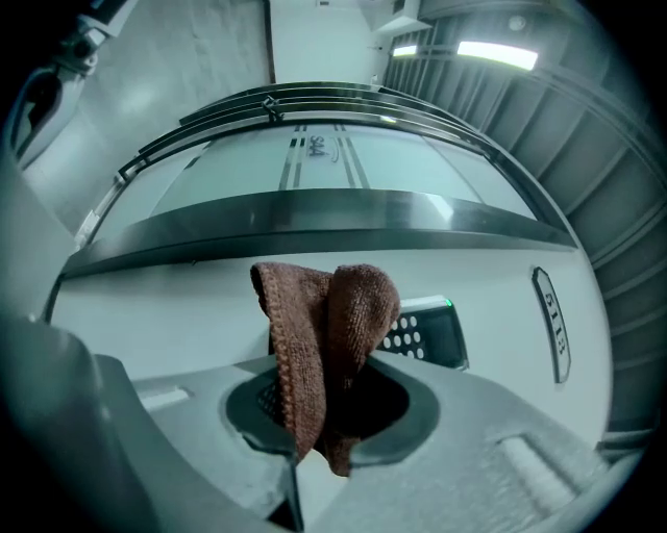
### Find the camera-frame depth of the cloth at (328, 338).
7.4 cm.

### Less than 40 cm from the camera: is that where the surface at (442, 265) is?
Yes.

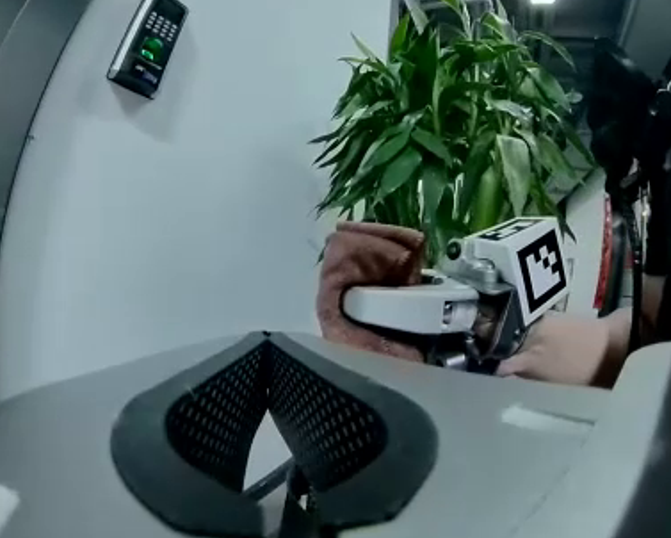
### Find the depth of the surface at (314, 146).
73.3 cm.

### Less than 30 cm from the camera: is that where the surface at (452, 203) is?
No.

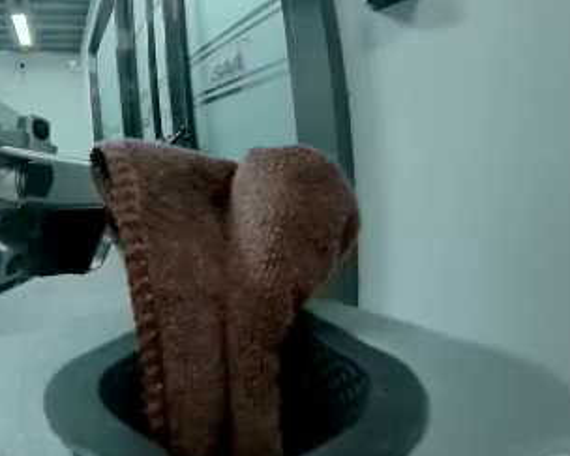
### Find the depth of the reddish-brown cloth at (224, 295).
8.0 cm.

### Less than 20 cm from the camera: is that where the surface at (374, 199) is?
No.

